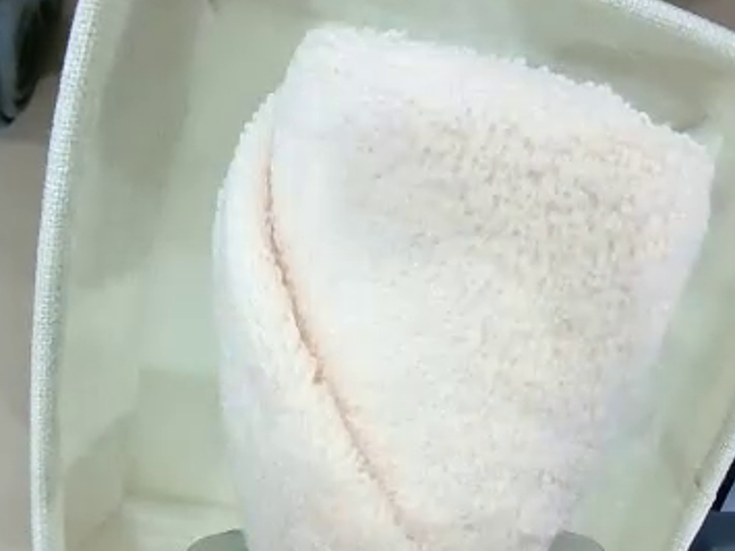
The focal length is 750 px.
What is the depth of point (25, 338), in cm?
30.5
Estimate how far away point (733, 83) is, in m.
0.219
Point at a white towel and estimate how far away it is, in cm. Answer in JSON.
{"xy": [458, 237], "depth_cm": 9.4}
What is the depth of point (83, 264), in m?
0.192
